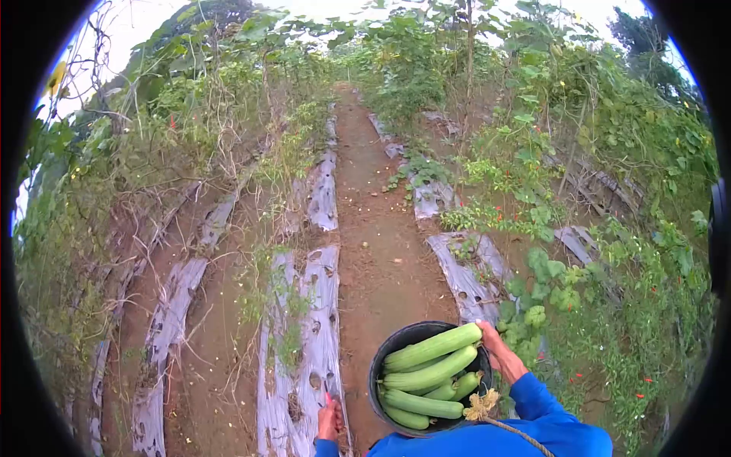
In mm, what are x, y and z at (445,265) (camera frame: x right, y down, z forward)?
(591, 206, 1764)

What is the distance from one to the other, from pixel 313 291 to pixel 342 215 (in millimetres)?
1055

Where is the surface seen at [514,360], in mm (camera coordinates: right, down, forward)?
(330, 279, 410)

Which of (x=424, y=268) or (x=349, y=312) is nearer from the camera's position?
(x=349, y=312)

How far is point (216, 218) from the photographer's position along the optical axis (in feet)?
8.143

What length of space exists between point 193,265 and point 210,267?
0.802 feet

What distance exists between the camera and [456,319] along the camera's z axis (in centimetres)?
148.2

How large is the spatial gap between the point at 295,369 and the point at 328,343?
277mm

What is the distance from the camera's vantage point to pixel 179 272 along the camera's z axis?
183.9cm

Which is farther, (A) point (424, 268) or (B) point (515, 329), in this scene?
(A) point (424, 268)

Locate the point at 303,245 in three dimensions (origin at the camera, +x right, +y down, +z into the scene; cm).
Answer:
(-57.4, 5.4, 193.7)

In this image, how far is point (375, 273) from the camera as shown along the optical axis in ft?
6.267

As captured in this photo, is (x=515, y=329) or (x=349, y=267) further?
(x=349, y=267)

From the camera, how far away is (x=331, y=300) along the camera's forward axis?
1.592 m

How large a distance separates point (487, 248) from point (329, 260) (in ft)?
4.261

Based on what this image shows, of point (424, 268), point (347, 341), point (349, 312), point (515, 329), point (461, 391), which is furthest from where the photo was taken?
point (424, 268)

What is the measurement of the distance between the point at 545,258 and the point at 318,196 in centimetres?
228.4

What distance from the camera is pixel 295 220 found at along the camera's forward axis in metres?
2.058

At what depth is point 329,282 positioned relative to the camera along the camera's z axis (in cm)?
172.8

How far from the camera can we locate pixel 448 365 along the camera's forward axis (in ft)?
1.610

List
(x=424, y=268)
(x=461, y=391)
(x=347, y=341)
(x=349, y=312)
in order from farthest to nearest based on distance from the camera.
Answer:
(x=424, y=268), (x=349, y=312), (x=347, y=341), (x=461, y=391)

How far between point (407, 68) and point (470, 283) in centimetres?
282.5

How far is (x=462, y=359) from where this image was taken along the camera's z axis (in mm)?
484
